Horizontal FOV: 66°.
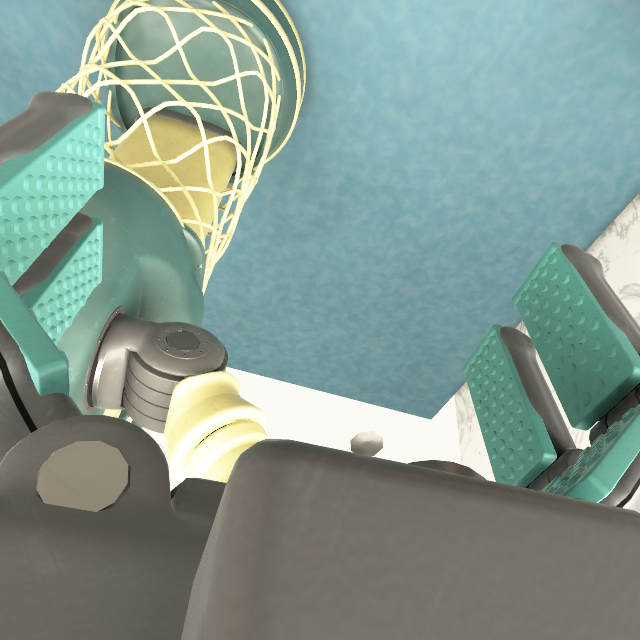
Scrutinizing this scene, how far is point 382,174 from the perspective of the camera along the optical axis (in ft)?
5.643

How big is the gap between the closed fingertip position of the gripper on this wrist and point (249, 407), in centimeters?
49.9

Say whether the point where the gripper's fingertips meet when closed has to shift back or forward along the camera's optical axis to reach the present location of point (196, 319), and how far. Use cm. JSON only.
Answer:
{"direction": "forward", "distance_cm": 81.0}

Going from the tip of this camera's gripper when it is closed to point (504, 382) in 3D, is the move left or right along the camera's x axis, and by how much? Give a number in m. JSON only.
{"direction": "right", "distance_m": 0.051}

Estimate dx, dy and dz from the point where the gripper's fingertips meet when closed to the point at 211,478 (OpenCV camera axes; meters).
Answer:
(-0.121, 0.194, 0.421)

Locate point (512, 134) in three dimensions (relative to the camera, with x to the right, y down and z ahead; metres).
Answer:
(0.611, -0.589, 1.573)

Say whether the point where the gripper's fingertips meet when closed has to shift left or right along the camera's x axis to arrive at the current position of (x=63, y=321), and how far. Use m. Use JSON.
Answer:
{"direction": "left", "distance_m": 0.061}

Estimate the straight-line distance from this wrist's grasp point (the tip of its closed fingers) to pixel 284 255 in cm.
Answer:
191.7

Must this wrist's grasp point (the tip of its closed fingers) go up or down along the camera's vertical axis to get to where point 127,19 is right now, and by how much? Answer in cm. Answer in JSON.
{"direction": "up", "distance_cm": 62.4}

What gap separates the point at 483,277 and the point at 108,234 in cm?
163.0

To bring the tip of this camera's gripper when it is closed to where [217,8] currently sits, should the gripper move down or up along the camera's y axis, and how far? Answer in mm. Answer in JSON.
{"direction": "up", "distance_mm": 730}

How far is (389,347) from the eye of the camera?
238.3 centimetres

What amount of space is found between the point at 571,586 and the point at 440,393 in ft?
8.798

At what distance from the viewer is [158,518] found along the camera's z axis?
0.153 ft

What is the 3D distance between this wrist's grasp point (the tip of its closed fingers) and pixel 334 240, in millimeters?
1839

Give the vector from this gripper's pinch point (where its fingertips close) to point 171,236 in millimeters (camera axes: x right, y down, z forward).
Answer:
(-245, -122, 685)

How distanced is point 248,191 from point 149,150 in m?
0.267

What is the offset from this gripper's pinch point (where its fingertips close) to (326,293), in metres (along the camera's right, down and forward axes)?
(0.029, -0.099, 2.028)

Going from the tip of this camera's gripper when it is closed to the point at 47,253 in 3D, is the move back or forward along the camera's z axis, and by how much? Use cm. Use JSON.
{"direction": "back", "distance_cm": 2.3}

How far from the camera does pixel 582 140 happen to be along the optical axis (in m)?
1.564
